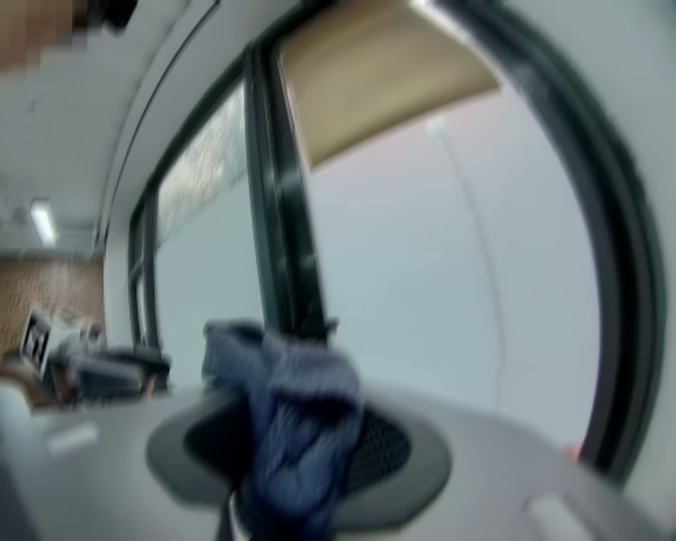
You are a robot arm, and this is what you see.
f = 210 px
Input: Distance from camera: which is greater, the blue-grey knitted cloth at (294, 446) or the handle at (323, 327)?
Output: The handle
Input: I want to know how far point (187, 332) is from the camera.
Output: 104.7 centimetres
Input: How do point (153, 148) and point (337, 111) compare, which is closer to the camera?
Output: Point (337, 111)
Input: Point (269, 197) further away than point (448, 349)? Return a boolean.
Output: True
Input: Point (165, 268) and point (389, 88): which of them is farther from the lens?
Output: Point (165, 268)
